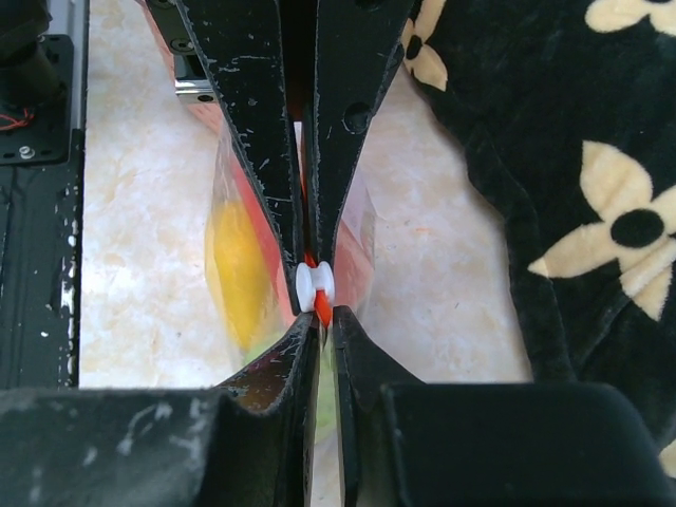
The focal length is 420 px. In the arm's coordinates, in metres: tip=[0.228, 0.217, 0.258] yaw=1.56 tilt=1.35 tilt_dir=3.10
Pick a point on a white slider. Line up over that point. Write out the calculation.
White slider: pixel (311, 279)
Where the gripper would land: (327, 313)
Gap right in the image ≈ -0.007 m
Gap up in the image ≈ 0.007 m
Image right, in the arm's axes = (cos(yaw), sin(yaw)) = (cos(1.56), sin(1.56)) = (0.011, 1.000)
Image up, in the arm's axes = (-sin(yaw), cos(yaw)) = (-1.000, 0.011)
Move = gap right × image right + gap up × image up = -0.007 × (0.011, 1.000) + 0.007 × (-1.000, 0.011) = (-0.007, -0.007) m
New position = tip + move = (0.228, 0.217) + (-0.007, -0.007) = (0.221, 0.210) m
Distance to move = √((-0.007)² + (-0.007)²) = 0.010 m
Lined up already (within 0.02 m)? 0.010 < 0.02, so yes
